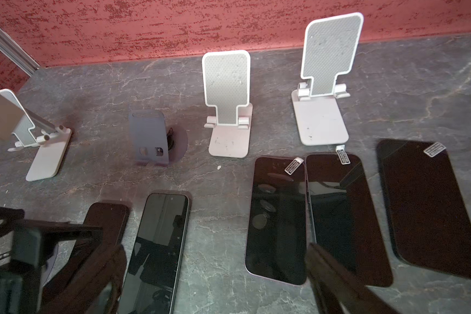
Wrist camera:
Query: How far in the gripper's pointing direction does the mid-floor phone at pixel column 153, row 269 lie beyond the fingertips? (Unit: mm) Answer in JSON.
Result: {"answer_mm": 88}
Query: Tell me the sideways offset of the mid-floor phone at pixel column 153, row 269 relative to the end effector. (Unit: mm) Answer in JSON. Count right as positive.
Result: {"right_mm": -79}
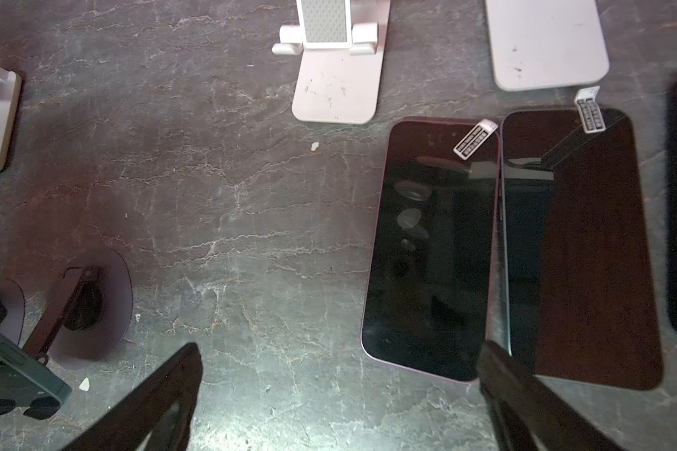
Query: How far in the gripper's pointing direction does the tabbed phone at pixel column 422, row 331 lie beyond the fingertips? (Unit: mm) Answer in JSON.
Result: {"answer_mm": 56}
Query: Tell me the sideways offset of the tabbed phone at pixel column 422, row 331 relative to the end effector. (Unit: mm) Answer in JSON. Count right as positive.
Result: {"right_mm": 51}
